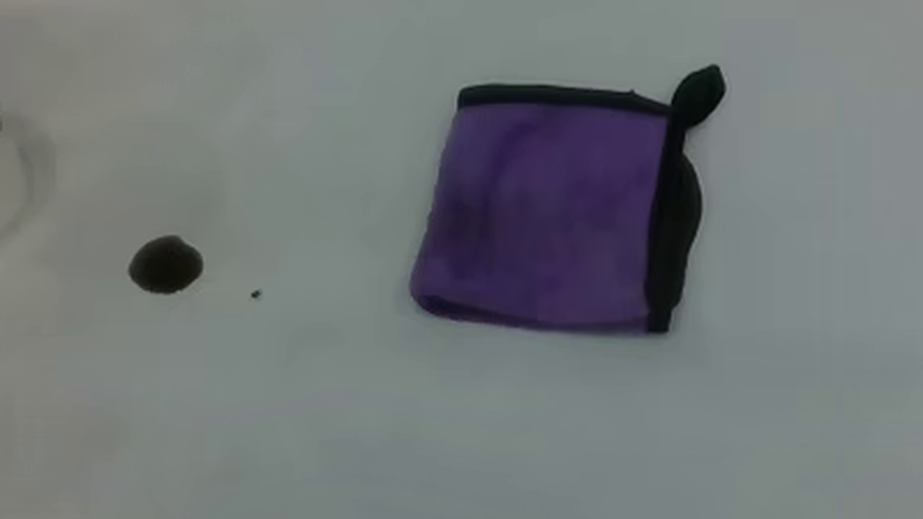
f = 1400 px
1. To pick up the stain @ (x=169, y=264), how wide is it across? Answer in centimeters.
About 2.8 cm
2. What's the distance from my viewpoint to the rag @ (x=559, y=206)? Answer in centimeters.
About 59.5 cm
